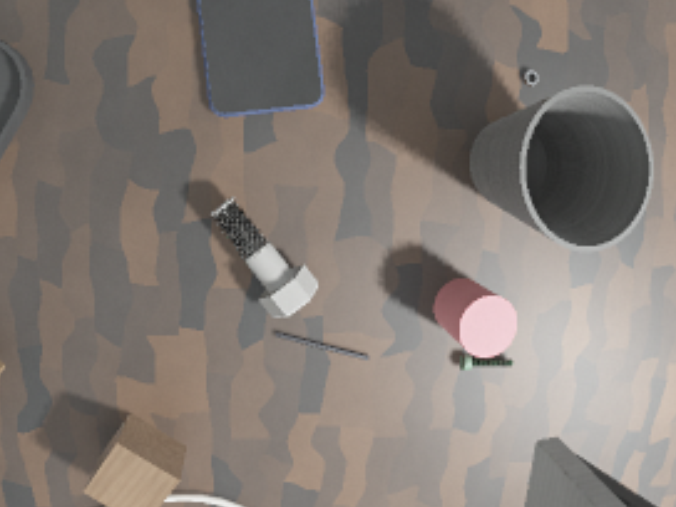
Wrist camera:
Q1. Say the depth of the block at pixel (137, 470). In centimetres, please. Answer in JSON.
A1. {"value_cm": 34.6}

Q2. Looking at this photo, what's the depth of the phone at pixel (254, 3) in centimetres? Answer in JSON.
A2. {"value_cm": 34.7}

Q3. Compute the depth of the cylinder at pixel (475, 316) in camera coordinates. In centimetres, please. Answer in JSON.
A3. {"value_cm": 35.5}

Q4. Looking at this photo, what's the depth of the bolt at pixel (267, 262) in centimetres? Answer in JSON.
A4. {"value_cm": 35.8}

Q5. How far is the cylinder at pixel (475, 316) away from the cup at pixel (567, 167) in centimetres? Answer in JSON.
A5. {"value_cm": 11.7}

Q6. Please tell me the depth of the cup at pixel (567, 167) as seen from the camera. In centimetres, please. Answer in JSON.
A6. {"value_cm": 37.4}

